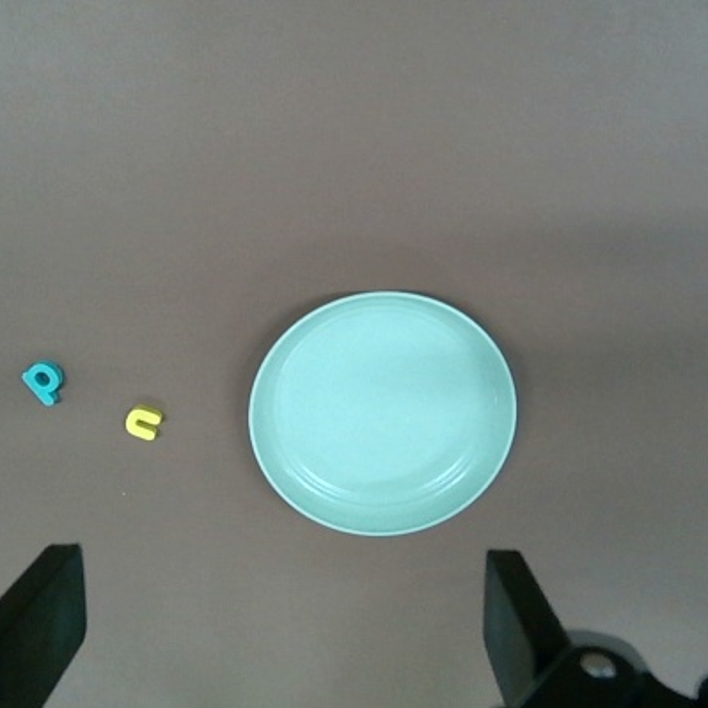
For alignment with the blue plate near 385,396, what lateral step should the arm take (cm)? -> 5.2 to the right
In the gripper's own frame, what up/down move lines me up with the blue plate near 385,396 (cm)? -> 4.4 down
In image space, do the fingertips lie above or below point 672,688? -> above
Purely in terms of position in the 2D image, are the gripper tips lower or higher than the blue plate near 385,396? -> lower
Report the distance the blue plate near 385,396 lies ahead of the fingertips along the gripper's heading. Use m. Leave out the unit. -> 0.359
